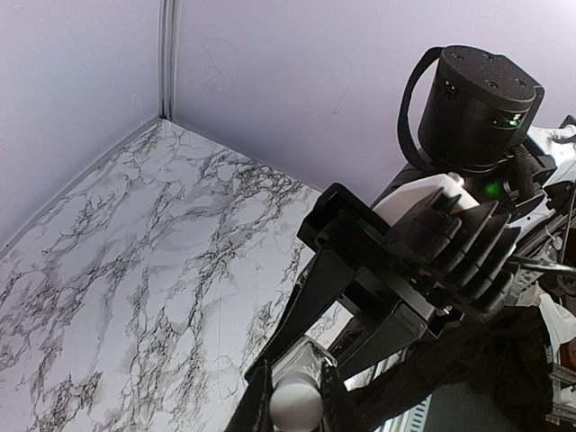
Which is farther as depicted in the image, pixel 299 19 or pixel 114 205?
pixel 114 205

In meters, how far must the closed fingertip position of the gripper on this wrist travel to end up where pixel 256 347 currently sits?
0.39

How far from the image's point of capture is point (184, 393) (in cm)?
37.9

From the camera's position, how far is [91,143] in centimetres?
57.4

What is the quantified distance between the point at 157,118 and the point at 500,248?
848 millimetres

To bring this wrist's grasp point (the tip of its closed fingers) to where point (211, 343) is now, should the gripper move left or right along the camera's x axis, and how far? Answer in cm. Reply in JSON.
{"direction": "left", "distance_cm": 12.9}

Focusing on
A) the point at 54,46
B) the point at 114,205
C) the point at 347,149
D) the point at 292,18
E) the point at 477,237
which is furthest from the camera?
the point at 347,149

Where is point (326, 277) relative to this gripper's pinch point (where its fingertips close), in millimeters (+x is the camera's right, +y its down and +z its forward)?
(14, -28, 45)

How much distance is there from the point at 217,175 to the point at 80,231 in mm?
320

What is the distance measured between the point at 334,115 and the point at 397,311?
1.823 ft

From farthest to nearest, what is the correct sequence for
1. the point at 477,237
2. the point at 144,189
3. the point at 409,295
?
the point at 144,189 → the point at 409,295 → the point at 477,237

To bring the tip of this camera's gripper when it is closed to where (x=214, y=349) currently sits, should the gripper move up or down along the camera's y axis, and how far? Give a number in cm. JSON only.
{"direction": "down", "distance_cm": 14.5}

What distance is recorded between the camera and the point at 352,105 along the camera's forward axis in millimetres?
583

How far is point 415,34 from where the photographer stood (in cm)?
43.7

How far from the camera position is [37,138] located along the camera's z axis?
1.387ft

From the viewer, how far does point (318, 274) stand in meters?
0.14

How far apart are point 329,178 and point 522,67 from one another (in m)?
0.50

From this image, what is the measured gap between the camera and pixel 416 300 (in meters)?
0.13

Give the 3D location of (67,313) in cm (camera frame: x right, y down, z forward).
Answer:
(-37.6, 15.2, 39.2)

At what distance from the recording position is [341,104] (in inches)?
23.34

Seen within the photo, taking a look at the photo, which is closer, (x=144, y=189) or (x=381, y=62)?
(x=381, y=62)

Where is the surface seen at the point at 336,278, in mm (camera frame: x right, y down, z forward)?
(19, 26, 137)

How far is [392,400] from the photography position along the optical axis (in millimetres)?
393

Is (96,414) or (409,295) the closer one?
(409,295)

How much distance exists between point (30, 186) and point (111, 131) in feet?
0.80

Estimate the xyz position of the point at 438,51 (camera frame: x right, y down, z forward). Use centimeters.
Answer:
(8.3, -9.7, 14.2)

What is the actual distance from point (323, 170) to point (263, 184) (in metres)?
0.15
